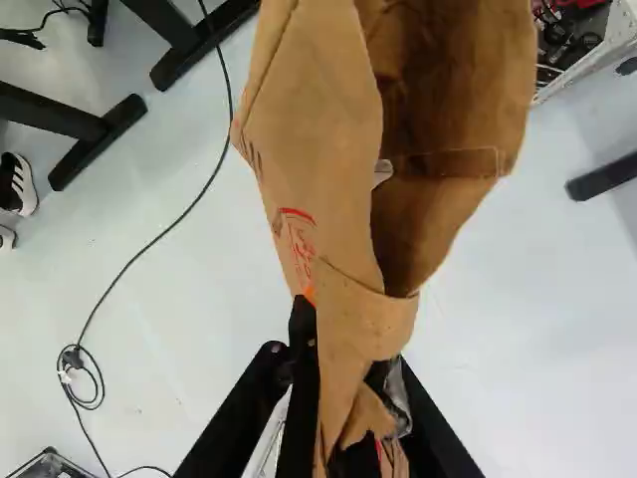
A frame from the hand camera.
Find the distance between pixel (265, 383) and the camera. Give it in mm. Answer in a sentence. Pixel (265, 383) appears at a camera distance of 108 mm.
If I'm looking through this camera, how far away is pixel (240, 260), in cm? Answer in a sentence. The range from the camera to pixel (240, 260) is 93.2 cm.
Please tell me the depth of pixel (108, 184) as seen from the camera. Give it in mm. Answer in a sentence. The range from the camera to pixel (108, 184) is 1001 mm.
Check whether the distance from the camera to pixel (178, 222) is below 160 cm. Yes
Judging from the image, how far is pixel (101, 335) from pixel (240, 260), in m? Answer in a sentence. Measured in 3D, the distance from pixel (101, 335) to pixel (240, 260) is 0.826 m.
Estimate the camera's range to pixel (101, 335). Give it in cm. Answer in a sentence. From where the picture was taken, pixel (101, 335) is about 109.5 cm away.
